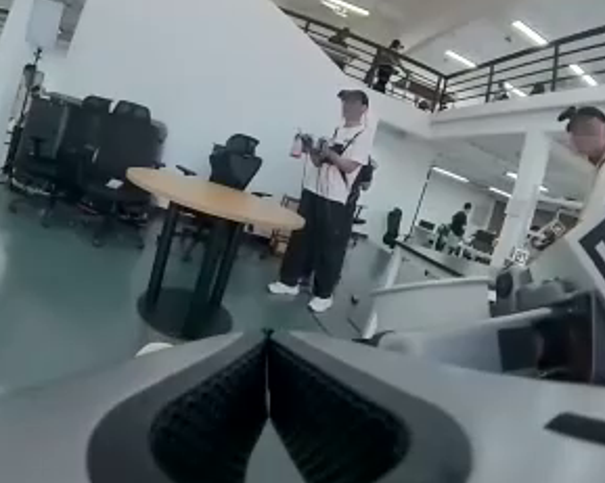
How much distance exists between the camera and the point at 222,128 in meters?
3.167

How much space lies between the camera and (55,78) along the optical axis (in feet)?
12.996

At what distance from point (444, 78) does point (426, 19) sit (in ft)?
6.857

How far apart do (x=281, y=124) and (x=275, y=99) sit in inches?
11.63

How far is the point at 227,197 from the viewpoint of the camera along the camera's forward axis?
1.576 m

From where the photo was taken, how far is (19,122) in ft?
6.988

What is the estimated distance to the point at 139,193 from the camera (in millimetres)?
2233

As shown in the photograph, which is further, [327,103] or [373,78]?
[373,78]

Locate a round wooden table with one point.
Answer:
(197, 210)

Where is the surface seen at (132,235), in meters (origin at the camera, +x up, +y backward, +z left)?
(0.017, -2.473, 1.436)

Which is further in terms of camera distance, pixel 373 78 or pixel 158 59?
pixel 373 78

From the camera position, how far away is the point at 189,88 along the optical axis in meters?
2.958

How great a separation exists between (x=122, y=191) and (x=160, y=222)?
0.914m

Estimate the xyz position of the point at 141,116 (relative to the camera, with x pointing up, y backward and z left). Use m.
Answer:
(1.042, -2.316, 1.366)

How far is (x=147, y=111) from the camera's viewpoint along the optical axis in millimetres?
2340

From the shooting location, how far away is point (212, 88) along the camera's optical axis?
302.7 cm

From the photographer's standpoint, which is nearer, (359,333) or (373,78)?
(359,333)

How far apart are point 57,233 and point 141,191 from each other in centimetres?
72.5
